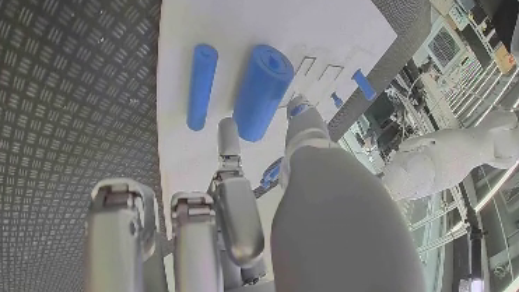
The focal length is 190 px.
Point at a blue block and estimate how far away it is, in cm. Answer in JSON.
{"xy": [204, 59], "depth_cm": 9.2}
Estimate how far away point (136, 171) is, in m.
0.142
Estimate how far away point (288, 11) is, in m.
0.119
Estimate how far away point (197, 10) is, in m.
0.083
